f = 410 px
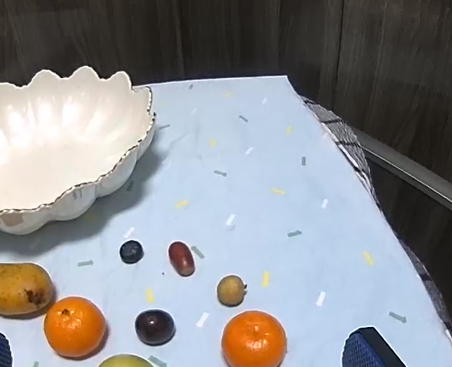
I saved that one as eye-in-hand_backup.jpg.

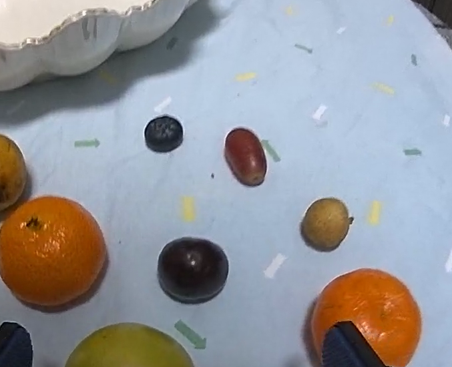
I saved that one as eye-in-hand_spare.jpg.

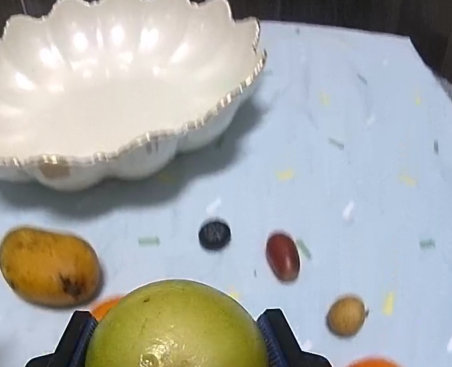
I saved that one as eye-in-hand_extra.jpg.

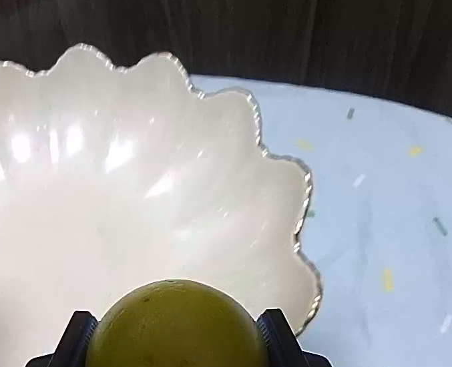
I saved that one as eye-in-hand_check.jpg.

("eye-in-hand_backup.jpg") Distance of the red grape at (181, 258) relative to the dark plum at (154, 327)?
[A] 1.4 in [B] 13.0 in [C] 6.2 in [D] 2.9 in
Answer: [D] 2.9 in
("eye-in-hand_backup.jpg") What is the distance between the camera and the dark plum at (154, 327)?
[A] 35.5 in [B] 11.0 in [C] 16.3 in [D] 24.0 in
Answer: [B] 11.0 in
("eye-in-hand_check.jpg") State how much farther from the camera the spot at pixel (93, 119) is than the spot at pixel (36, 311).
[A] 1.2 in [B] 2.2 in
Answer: [B] 2.2 in
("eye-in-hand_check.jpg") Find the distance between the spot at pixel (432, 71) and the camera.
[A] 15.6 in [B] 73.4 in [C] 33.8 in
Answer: [A] 15.6 in
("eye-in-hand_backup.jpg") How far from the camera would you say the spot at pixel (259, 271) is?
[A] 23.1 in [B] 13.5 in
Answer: [B] 13.5 in
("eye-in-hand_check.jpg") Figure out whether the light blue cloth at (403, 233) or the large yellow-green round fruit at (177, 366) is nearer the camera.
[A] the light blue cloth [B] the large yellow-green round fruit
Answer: [B] the large yellow-green round fruit
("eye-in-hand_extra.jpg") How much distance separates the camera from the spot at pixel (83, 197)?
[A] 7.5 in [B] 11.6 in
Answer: [B] 11.6 in
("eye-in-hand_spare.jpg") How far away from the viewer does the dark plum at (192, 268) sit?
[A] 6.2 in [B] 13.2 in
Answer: [A] 6.2 in
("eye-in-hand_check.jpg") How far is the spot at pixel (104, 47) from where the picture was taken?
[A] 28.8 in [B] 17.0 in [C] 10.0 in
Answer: [B] 17.0 in
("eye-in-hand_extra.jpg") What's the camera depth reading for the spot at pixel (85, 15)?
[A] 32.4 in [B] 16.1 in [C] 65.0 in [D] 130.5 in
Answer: [B] 16.1 in
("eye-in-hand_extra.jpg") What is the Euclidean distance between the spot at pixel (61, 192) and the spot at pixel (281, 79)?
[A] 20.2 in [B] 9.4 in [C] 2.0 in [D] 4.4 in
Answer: [B] 9.4 in
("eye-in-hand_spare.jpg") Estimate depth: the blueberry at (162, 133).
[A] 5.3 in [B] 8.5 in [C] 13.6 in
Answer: [B] 8.5 in
